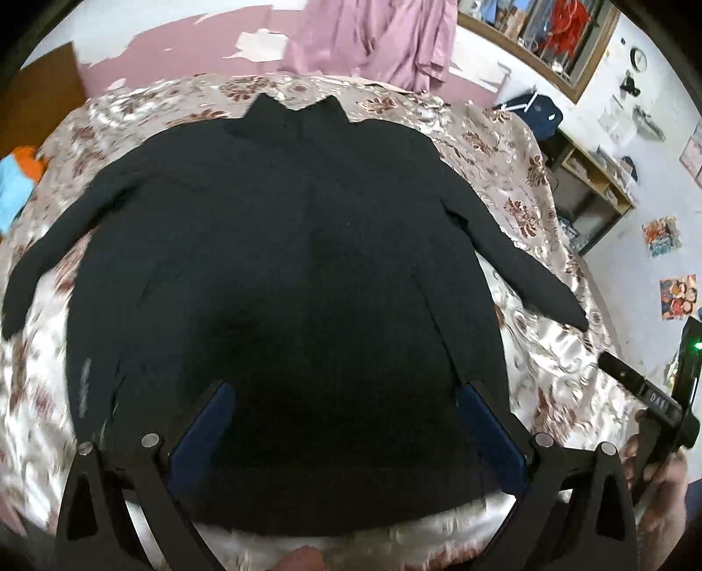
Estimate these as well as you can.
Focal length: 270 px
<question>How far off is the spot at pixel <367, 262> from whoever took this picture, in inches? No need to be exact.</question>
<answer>12 inches or so.</answer>
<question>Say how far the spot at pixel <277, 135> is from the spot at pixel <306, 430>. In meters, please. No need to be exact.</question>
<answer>About 0.49 meters, straight-line.</answer>
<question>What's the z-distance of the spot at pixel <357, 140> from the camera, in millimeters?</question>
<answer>Around 433 millimeters.</answer>
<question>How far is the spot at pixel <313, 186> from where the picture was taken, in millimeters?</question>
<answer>Roughly 385 millimeters.</answer>
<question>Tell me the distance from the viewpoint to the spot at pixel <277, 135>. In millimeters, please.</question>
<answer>434 millimeters, roughly.</answer>
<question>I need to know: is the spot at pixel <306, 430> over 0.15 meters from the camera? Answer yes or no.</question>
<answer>Yes</answer>
